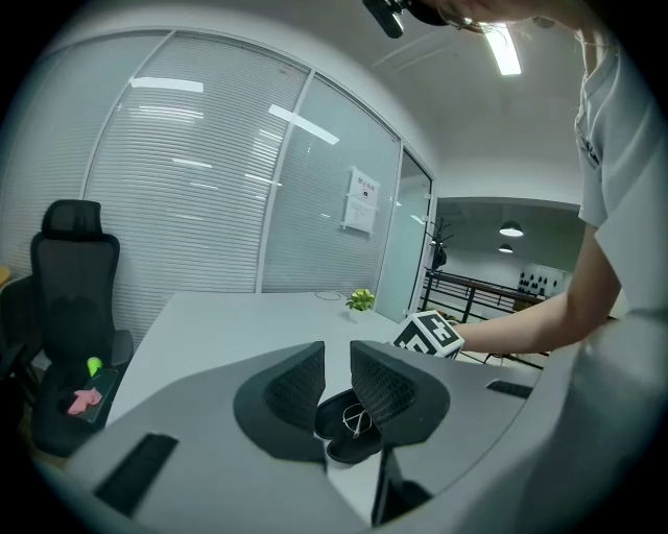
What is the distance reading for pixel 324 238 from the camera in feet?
3.46

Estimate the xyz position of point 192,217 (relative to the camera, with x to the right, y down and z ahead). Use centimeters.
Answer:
(-68.9, -23.5, 58.8)

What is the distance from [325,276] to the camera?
44.22 inches

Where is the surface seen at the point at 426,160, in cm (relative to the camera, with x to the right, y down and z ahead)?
(119.7, -140.4, 168.1)

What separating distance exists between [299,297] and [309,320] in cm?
27.6

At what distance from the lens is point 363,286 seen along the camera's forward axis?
4.552 feet

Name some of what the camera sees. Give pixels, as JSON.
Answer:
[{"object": "case", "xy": [337, 451]}]

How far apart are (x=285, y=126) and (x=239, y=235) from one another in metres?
0.70

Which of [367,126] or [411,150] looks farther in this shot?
[411,150]

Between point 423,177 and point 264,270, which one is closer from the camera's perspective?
point 264,270

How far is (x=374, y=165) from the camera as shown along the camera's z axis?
1187 millimetres

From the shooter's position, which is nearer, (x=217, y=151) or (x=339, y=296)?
(x=217, y=151)

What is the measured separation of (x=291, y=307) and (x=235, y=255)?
410mm

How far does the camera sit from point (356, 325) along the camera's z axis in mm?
675

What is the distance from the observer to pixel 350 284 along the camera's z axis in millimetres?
1281

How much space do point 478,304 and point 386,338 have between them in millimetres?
2088

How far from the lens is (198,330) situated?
1.293ft

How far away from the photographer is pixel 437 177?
1.95m
